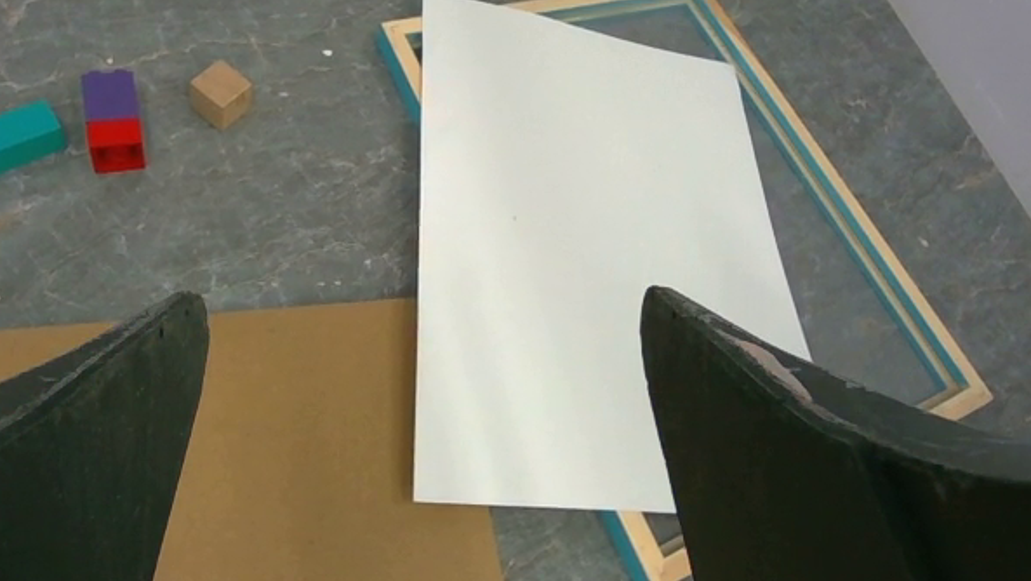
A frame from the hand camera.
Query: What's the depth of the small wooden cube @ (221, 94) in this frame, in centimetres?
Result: 50.6 centimetres
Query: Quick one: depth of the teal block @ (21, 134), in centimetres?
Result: 46.1 centimetres
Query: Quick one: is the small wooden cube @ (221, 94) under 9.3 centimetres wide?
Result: yep
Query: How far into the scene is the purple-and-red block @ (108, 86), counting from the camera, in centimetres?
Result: 48.4 centimetres
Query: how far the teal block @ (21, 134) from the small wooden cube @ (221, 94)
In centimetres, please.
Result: 12.4 centimetres
